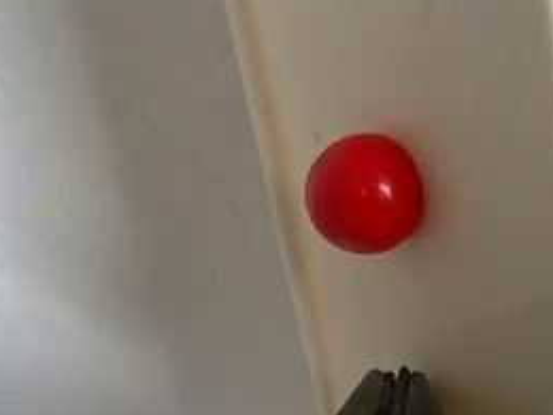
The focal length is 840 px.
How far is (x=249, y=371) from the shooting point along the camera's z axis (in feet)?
0.850

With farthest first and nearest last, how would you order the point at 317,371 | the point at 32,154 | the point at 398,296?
the point at 32,154
the point at 317,371
the point at 398,296

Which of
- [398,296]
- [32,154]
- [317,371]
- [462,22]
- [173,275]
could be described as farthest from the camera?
[173,275]

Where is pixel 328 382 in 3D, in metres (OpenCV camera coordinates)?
(0.010, 0.035, 0.166)

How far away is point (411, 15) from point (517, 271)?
39 millimetres

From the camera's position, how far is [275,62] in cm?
14.7

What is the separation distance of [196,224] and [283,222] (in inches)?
3.54

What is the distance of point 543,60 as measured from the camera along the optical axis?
10.4 centimetres

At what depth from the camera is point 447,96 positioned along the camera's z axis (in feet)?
0.387

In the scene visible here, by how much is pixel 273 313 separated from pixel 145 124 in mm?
69

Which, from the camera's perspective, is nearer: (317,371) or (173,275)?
(317,371)

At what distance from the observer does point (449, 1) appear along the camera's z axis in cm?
11.3

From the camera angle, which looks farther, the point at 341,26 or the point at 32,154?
the point at 32,154

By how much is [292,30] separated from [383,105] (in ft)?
0.074

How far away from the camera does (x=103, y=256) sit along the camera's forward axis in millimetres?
235

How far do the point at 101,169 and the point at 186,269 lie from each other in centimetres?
3.7

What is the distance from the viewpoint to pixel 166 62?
243 mm

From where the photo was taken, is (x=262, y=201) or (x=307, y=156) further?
(x=262, y=201)

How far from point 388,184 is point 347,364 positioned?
0.048 meters

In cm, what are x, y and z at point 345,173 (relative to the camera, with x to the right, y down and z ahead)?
(1.1, -0.5, 12.7)

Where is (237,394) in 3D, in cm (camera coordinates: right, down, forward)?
(-1.2, 5.7, 25.7)

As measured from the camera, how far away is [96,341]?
234mm

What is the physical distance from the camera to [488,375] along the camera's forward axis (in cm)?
12.8
